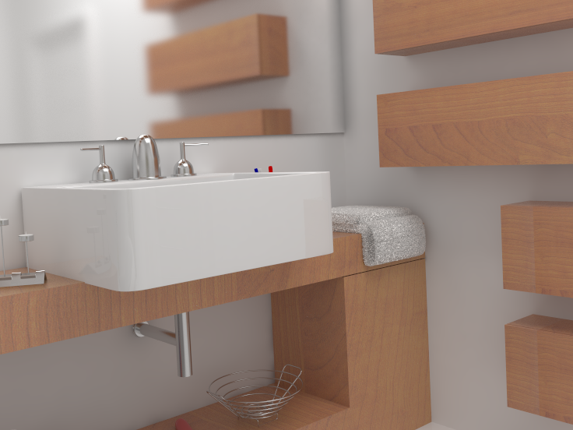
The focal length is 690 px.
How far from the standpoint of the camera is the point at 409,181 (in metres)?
2.47

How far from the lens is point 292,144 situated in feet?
8.17

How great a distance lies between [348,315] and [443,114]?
2.26ft

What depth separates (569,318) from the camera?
2.09 meters

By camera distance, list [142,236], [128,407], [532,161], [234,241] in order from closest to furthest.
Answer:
1. [142,236]
2. [234,241]
3. [532,161]
4. [128,407]

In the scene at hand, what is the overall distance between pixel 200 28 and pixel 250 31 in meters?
0.21

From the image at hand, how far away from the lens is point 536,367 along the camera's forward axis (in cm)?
201

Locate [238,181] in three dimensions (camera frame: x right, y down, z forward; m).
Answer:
(-0.11, -0.08, 1.63)

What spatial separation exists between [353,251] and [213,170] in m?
0.52

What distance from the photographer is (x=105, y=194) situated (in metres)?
1.47

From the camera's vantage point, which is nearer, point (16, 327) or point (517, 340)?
point (16, 327)

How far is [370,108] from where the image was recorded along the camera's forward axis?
2.56m

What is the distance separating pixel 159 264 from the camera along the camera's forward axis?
1494mm

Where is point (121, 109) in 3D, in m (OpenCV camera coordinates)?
(-0.49, -0.31, 2.01)

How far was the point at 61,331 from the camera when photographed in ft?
5.07

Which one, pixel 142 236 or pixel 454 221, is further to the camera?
pixel 454 221

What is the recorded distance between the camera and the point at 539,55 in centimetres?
207

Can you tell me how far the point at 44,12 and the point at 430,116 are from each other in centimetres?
119

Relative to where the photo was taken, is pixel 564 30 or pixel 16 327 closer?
pixel 16 327

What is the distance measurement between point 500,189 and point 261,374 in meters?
1.02

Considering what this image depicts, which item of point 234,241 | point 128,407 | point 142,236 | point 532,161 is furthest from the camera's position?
point 128,407

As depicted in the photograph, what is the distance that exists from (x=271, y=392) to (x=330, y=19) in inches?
54.1

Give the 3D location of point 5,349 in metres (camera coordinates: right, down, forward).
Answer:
(-0.60, 0.29, 1.46)
